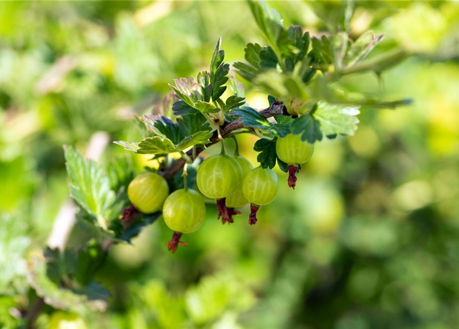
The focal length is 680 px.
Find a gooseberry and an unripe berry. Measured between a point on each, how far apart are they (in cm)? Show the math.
Gooseberry: at (219, 180), depth ≈ 21.7 cm
Unripe berry: at (259, 189), depth ≈ 21.6 cm
Difference in the image plane ≈ 1.3 cm
Depth difference = 21.7 − 21.6 = 0.1 cm
Total distance = √(difference in the image plane² + depth difference²) = √(1.3² + 0.1²) = 1.3 cm
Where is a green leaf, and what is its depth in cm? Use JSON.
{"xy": [88, 185], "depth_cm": 25.5}
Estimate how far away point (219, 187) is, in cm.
21.6
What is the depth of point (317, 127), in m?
0.208
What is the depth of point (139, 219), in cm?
25.9
